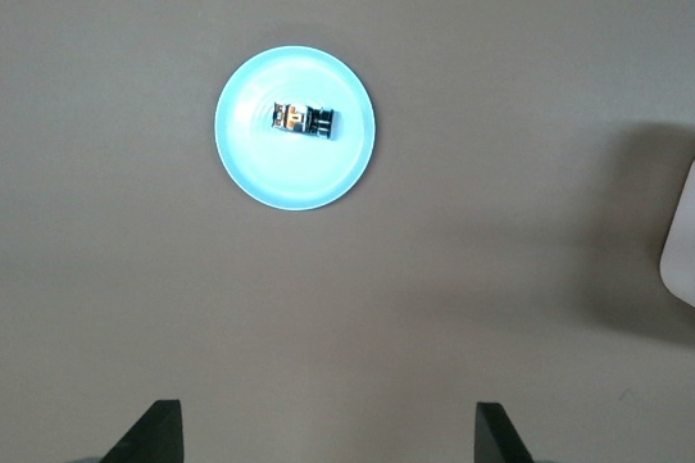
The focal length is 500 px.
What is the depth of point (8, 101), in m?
0.593
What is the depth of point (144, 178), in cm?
60.5
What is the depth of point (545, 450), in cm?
65.4
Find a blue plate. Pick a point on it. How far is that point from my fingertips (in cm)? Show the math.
Where the fingertips would meet: pixel (329, 429), depth ≈ 16.4 cm
Blue plate: pixel (286, 171), depth ≈ 59.4 cm
Ahead = object depth - fingertip depth = 59.4 - 16.4 = 43.0 cm
Right of the fingertips ≈ -7.8 cm
Down from the fingertips ≈ -14.6 cm
Distance = sqrt(ahead^2 + right^2 + down^2) = sqrt(43.0^2 + (-7.8)^2 + (-14.6)^2) = 46.1 cm
